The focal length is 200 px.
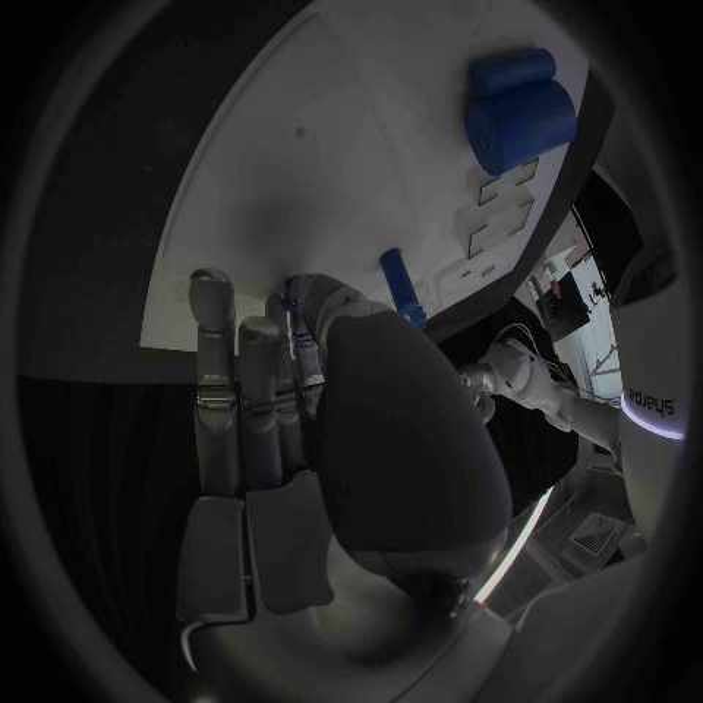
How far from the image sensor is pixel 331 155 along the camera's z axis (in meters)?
0.067

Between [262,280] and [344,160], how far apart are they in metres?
0.077

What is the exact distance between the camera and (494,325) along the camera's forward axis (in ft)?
3.664

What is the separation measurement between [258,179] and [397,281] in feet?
0.323

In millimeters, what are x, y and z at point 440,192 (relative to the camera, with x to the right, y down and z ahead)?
(65, -88, 111)

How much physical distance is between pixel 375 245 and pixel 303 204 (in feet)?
0.191

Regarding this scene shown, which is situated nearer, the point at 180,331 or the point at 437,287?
the point at 180,331

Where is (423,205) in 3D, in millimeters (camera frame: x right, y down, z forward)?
(55, -83, 119)

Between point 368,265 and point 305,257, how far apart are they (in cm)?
5.2

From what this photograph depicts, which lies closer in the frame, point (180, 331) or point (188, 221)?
point (188, 221)

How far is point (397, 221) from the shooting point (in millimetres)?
112

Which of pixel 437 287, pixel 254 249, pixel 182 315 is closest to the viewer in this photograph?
pixel 254 249

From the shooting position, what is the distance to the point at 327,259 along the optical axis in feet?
0.406

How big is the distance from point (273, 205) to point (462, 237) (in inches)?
6.06

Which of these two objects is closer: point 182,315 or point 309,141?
point 309,141

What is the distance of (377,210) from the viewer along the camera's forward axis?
99 millimetres

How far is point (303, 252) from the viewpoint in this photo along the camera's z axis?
0.362 ft

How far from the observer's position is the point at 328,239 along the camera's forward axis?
0.356 feet

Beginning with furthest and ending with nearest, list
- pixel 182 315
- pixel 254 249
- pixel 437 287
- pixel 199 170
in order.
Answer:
pixel 437 287
pixel 182 315
pixel 254 249
pixel 199 170

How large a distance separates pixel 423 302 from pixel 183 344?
0.293m

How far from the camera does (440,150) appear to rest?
3.24 inches

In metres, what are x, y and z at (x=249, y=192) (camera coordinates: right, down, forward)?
(-0.041, -0.054, 0.068)

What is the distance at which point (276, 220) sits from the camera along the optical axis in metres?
0.085
